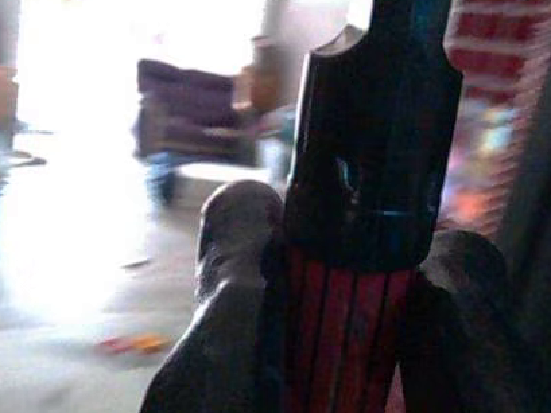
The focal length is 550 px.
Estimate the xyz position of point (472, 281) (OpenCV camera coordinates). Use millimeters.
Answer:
(28, 11, 77)

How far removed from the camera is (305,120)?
7.6 centimetres

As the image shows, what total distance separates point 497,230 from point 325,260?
807 millimetres

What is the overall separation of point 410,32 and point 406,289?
36 millimetres

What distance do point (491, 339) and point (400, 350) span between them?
19mm

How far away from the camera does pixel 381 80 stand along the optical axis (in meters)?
0.07

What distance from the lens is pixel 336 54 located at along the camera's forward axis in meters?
0.07

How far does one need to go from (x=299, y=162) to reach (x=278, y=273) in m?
0.02

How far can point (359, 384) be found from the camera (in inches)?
3.32

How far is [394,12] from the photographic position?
0.07 m

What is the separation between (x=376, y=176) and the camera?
72 mm

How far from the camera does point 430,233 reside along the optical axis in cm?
7.9

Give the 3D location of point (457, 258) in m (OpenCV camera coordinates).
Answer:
(0.028, 0.008, 0.083)

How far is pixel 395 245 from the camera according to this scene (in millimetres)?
75

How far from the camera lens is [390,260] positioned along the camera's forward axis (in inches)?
3.00

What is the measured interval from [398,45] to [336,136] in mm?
14

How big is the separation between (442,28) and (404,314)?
0.04 metres

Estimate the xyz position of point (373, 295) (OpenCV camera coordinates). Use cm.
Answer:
(1.4, 1.3, 7.8)
